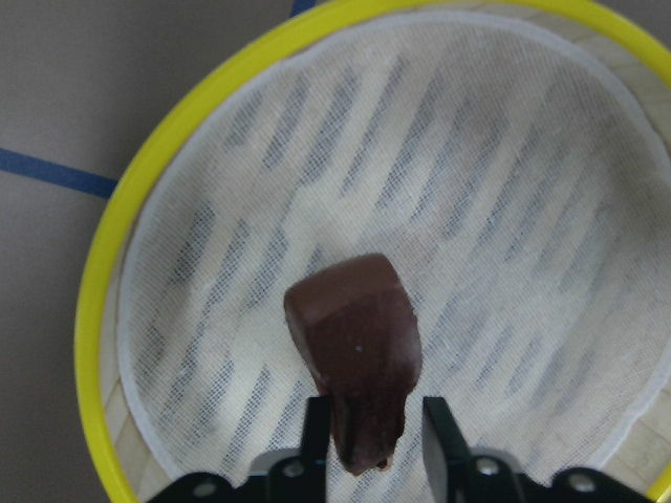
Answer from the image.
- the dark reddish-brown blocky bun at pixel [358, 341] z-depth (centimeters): 13.4
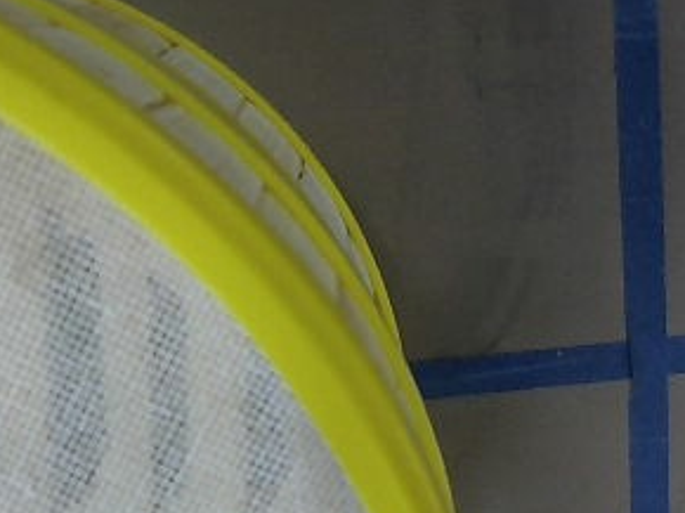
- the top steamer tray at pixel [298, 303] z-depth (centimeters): 11.9
